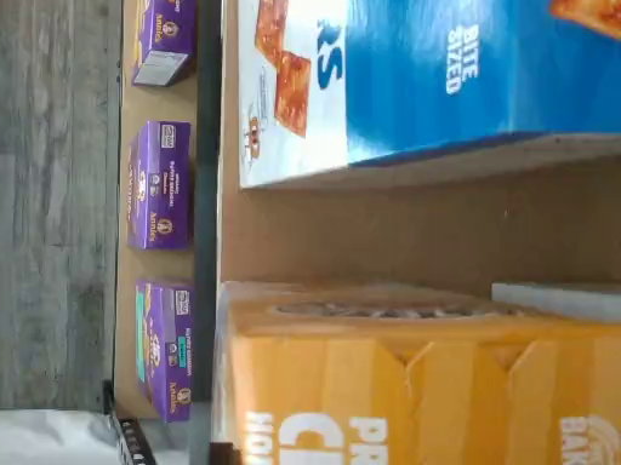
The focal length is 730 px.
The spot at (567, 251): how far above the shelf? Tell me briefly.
Its height is 0 mm.
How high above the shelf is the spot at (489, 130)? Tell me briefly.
It's 204 mm up.
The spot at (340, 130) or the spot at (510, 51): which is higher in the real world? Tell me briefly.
It's the spot at (510, 51).
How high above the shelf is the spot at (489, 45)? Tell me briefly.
Its height is 203 mm.
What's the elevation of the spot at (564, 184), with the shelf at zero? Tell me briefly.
It's 0 mm up.
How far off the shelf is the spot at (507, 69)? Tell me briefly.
Its height is 209 mm.
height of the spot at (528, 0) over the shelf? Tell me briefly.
Its height is 212 mm.
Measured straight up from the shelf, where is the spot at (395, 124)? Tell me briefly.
Its height is 164 mm.
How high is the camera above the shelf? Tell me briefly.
It's 328 mm up.
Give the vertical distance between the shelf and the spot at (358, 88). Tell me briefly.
Its height is 142 mm.
